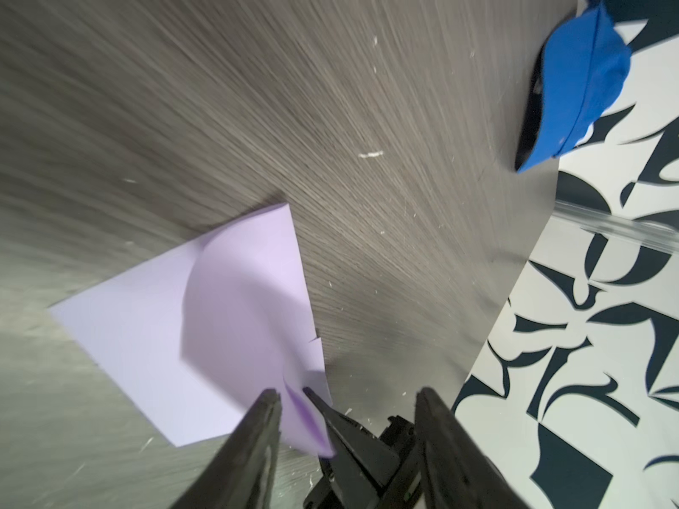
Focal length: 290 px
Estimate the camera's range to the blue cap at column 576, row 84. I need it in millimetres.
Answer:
317 mm
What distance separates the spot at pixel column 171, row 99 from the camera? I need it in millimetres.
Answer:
100 mm
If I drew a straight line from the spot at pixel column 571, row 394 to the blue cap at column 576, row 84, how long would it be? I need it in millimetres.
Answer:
620 mm
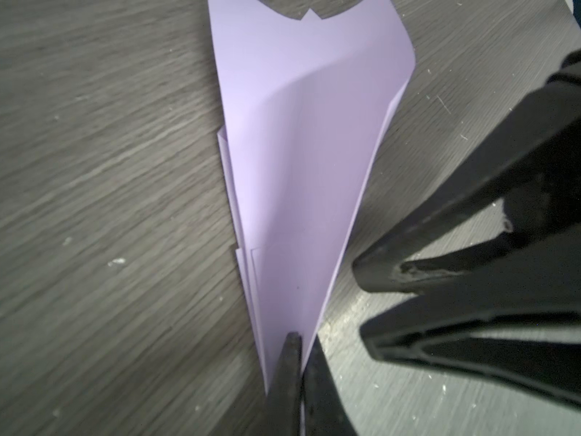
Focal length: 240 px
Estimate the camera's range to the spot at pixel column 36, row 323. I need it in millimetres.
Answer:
74 mm
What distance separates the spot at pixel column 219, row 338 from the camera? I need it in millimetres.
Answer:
91 mm
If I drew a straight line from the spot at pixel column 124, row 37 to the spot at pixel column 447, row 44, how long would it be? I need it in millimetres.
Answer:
214 mm
